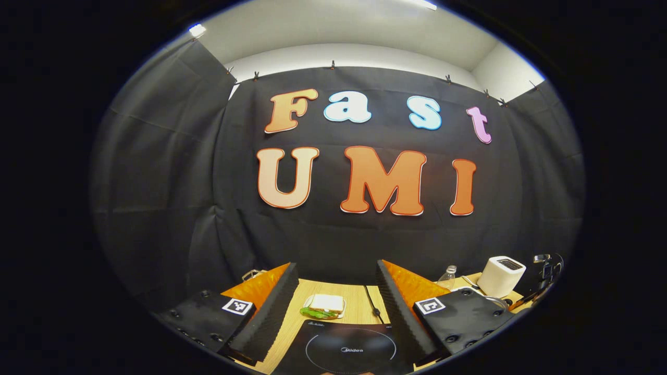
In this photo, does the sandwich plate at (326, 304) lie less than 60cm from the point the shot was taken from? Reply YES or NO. YES
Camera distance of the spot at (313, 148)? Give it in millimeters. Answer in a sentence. From the viewpoint of this photo, the spot at (313, 148) is 699mm away.
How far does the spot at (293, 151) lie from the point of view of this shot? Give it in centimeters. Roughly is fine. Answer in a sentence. In this image, the depth of the spot at (293, 151) is roughly 71cm.
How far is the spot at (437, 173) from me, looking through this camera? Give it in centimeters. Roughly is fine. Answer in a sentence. Along the camera's viewing axis, the spot at (437, 173) is 60cm out.
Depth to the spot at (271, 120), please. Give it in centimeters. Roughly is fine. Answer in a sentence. The z-distance from the camera to the spot at (271, 120) is 75cm.
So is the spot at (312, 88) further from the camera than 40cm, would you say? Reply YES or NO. YES
